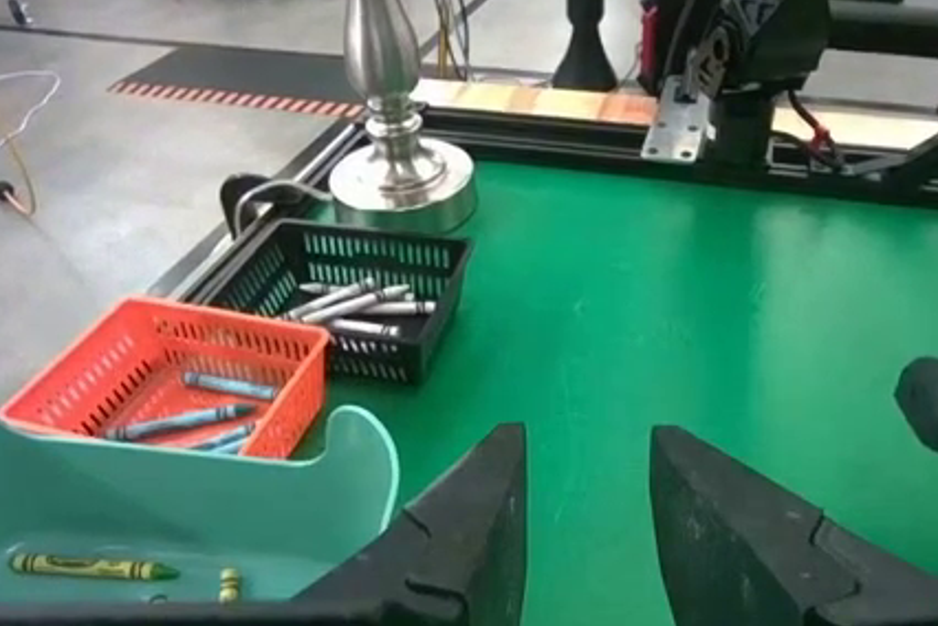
[request] Left or right of the claw is the blue crayon at (208,415)?
1) left 2) right
[reply] 1
[request] Determine if the orange bin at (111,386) is positioned left of the end effector.
1) No 2) Yes
[reply] 2
[request] How far from the camera would you say the blue crayon at (208,415) is?
1) 0.264 m 2) 0.443 m
[reply] 2
[request] if the hand moves 0.15 m straight ahead, does it still fall short of the orange bin
1) No 2) Yes
[reply] 2
